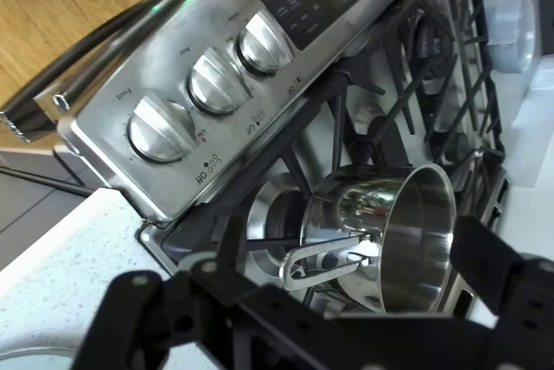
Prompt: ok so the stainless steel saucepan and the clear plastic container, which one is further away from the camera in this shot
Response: The clear plastic container.

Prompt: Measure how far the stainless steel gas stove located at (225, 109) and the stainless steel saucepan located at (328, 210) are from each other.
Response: Approximately 13.6 centimetres.

